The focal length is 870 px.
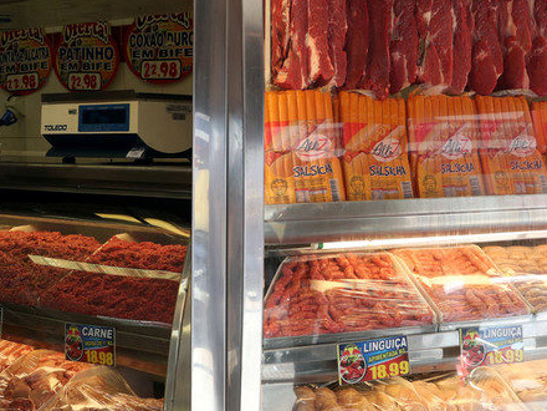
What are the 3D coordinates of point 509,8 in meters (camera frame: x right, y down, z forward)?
(0.83, -0.70, 2.98)

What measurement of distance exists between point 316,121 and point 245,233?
0.56 metres

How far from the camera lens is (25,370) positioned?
2.84m

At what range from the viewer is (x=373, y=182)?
8.68 ft

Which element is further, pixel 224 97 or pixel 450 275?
pixel 450 275

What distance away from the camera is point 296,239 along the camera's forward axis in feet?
7.99

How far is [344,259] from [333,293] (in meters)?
0.14

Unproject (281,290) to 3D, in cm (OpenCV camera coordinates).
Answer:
(3, 25, 254)

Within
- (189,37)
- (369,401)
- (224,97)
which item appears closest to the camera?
(224,97)

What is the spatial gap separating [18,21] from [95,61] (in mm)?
396

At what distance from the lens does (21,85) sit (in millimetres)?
4620

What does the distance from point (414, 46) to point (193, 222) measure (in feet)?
3.48

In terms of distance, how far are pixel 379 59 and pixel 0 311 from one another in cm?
144

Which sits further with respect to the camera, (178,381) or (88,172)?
(88,172)

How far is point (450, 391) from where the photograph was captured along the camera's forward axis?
2696mm

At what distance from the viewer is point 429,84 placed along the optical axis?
284 centimetres

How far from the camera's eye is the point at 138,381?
2.53m

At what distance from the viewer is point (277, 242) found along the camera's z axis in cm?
240

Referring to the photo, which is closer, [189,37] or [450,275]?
[450,275]

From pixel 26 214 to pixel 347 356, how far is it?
128 centimetres

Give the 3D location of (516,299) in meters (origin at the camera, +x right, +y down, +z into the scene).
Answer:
(0.78, 0.30, 2.73)

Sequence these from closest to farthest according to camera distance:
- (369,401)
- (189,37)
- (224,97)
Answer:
(224,97)
(369,401)
(189,37)

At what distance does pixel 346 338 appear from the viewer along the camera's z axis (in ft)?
8.22
